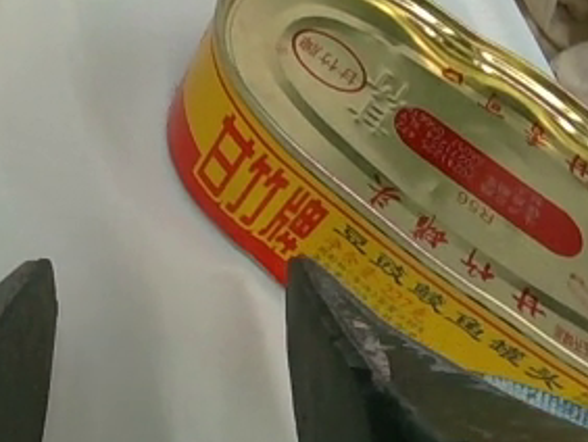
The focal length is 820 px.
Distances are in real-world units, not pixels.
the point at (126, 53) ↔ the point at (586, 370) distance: 13 cm.
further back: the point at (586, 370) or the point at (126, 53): The point at (126, 53).
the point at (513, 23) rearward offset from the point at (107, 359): 11 cm.
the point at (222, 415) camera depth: 17 cm.
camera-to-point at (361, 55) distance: 18 cm.
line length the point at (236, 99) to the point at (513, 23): 15 cm.
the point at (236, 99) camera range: 16 cm.
